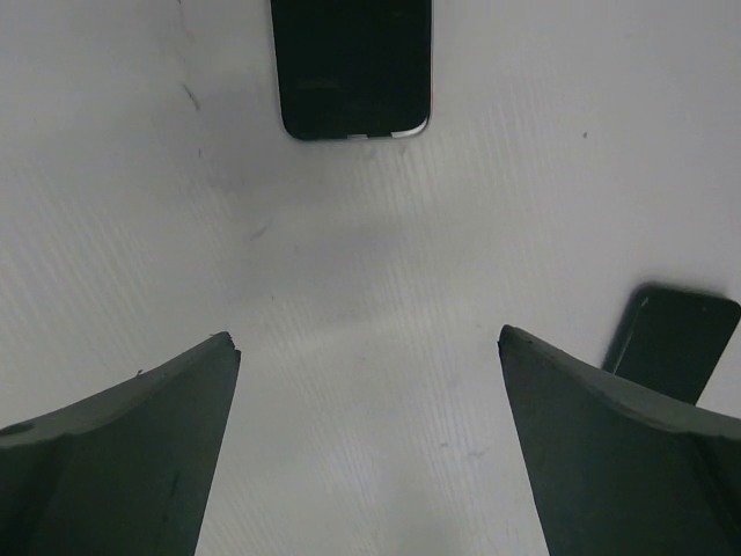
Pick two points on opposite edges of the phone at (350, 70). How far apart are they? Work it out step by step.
True span ≈ 6.9 cm
Edges: (277, 70), (431, 70)
Span in the image = 431 - 277 = 154 px
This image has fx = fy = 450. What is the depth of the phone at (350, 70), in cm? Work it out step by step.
Depth = focal length × true span / span in the image = 450 × 6.9 / 154 = 20.2 cm
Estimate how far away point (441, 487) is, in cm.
29.4
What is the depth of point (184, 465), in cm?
10.8
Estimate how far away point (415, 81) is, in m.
0.205
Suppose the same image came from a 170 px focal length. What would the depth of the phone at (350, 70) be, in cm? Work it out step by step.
Depth = focal length × true span / span in the image = 170 × 6.9 / 154 = 7.6 cm
